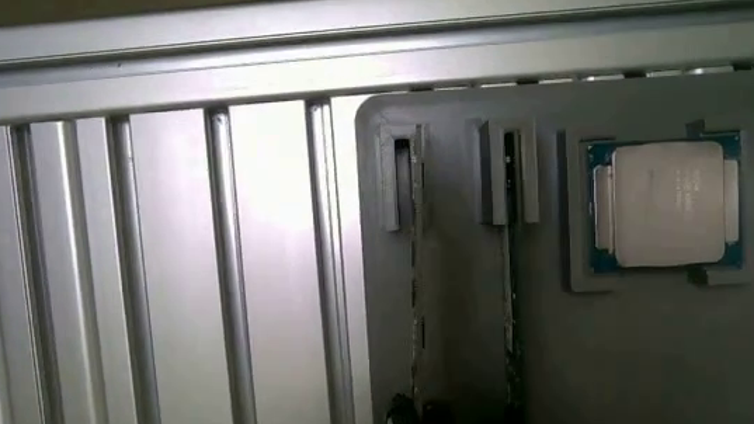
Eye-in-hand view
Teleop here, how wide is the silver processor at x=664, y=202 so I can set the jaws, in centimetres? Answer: approximately 4.9 cm
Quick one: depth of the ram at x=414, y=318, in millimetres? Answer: approximately 191 mm
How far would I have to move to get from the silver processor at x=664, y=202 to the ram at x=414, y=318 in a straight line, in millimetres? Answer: approximately 92 mm
